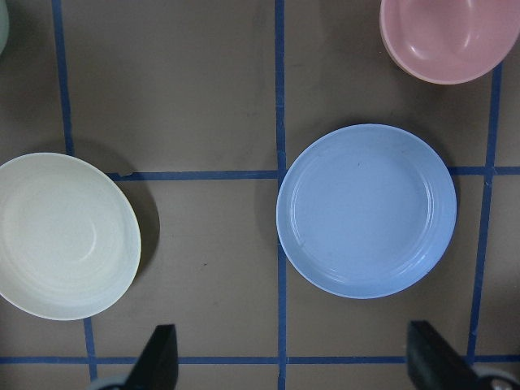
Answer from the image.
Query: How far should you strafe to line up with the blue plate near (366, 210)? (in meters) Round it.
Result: 0.11 to the right
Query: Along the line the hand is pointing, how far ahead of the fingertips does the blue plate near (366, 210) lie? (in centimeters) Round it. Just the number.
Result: 29
